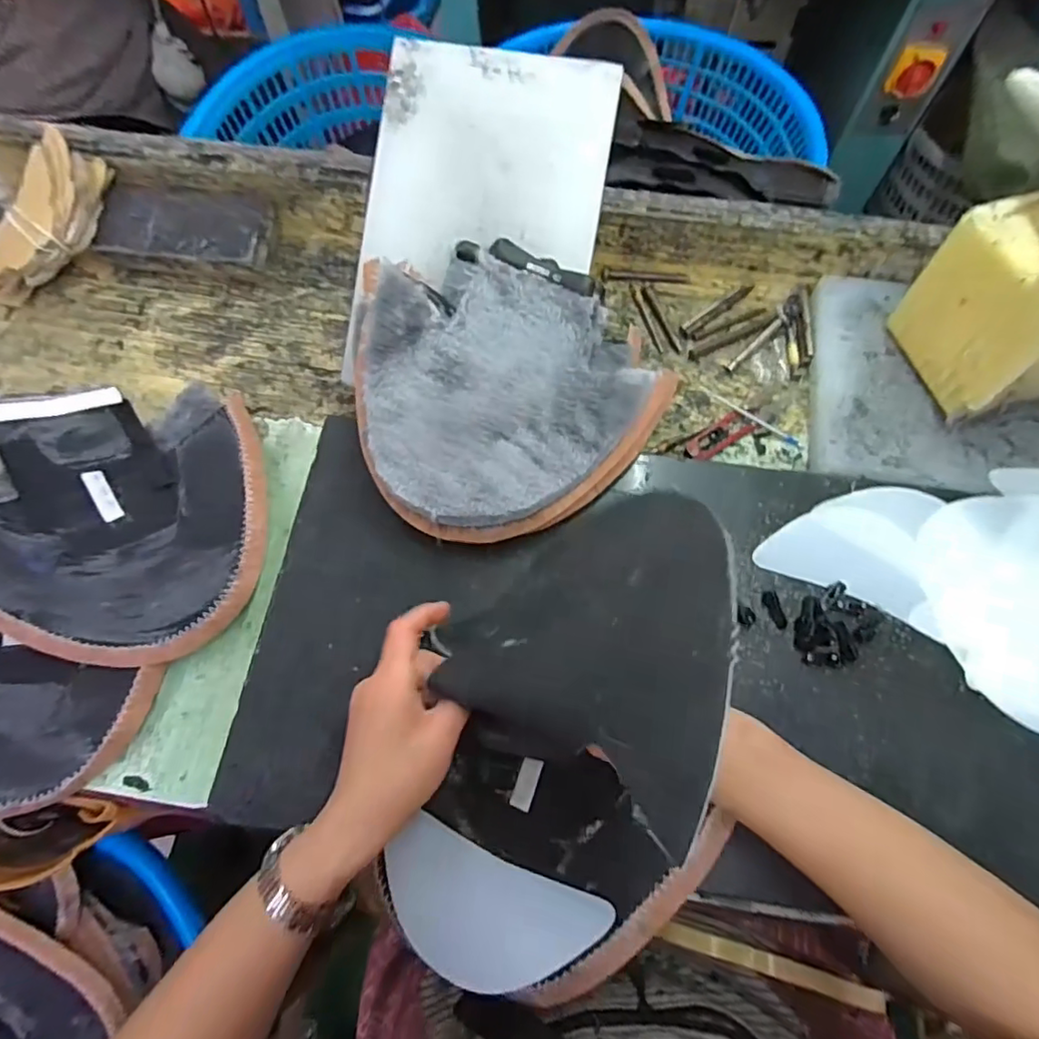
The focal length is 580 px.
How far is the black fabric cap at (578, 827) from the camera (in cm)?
33.8
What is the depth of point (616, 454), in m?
0.406
